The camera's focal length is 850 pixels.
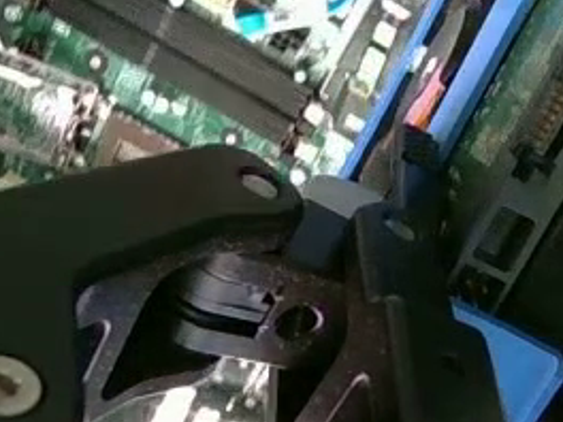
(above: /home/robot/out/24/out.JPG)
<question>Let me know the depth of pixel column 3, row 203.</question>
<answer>0.091 metres</answer>
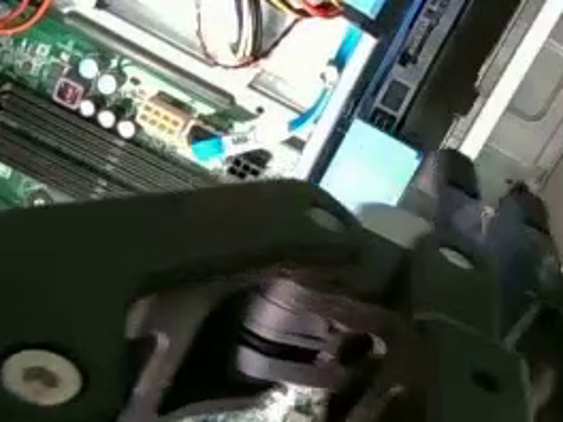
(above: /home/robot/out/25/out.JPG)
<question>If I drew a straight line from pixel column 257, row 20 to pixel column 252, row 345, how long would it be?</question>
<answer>0.261 metres</answer>
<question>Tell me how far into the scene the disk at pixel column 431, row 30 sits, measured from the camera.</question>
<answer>0.222 metres</answer>
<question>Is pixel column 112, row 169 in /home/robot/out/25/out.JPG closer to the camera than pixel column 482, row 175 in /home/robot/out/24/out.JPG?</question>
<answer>no</answer>
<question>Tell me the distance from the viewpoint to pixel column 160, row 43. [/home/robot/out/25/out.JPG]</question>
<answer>0.384 metres</answer>
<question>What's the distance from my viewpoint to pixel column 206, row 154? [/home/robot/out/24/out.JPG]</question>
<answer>0.113 metres</answer>
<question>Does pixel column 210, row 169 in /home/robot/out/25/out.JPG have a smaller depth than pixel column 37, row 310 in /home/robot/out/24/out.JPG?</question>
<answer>no</answer>
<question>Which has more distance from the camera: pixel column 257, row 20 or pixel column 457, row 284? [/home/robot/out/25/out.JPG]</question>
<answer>pixel column 257, row 20</answer>
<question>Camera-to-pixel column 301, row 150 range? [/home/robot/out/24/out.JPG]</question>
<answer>0.427 metres</answer>
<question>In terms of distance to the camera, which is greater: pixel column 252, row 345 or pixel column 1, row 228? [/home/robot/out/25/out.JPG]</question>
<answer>pixel column 252, row 345</answer>
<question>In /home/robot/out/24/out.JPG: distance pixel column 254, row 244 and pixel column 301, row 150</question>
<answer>0.321 metres</answer>
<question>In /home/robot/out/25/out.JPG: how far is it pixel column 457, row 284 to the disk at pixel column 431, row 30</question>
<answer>0.125 metres</answer>
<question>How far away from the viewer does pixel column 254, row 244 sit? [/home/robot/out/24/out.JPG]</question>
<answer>0.107 metres</answer>
